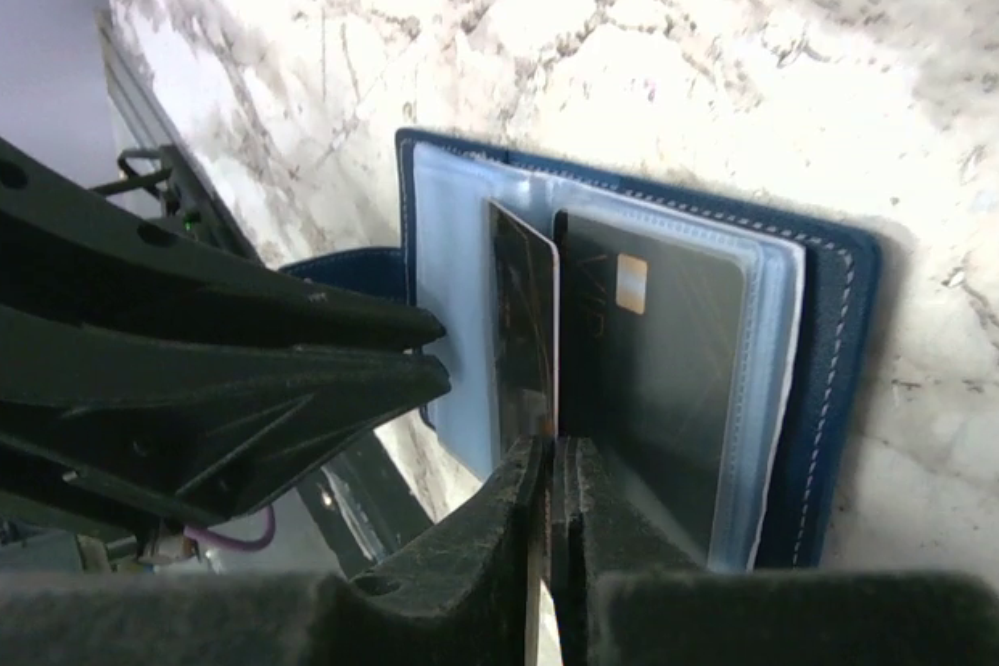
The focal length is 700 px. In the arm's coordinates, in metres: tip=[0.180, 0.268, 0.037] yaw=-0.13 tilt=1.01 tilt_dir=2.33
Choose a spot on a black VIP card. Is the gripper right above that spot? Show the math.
Black VIP card: at (653, 293)
Going straight down, the gripper lands at: (613, 427)
Gap right in the picture ≈ 0.012 m
Gap up in the picture ≈ 0.033 m
Picture right, in the arm's axes = (cos(yaw), sin(yaw)) = (cos(-0.13), sin(-0.13)) = (0.992, -0.130)
Picture up, in the arm's axes = (-sin(yaw), cos(yaw)) = (0.130, 0.992)
Move = gap right × picture right + gap up × picture up = 0.012 × (0.992, -0.130) + 0.033 × (0.130, 0.992) = (0.016, 0.031) m
Target = tip + move = (0.180, 0.268) + (0.016, 0.031) = (0.196, 0.299) m
Length of the move = √(0.016² + 0.031²) = 0.035 m
Lined up (within 0.02 m)? 0.035 ≥ 0.02, so no
